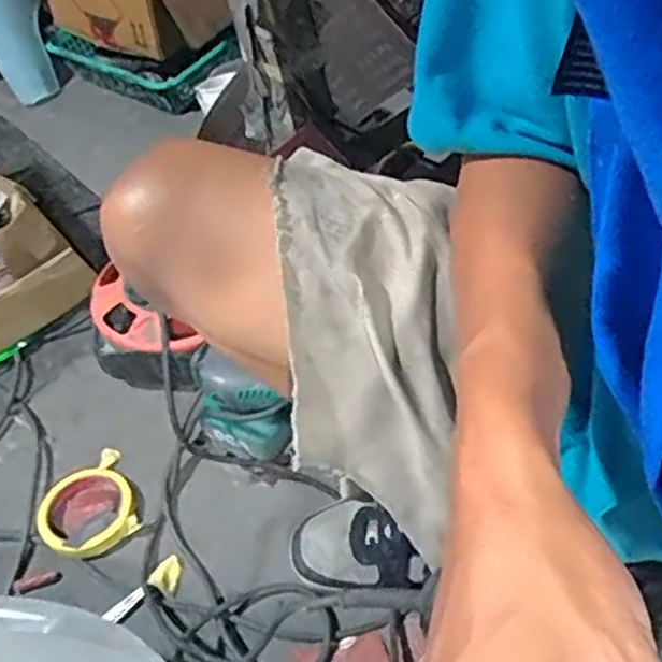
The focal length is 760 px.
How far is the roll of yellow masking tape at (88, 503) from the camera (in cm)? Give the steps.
Edges: (44, 544), (131, 483)
Real size ≈ 11.3 cm
Size in the image = √((131 − 44)² + (544 − 483)²) = 106 px
Distance from the camera = focal length × real size / size in the image = 760 × 11.3 / 106 = 81.0 cm
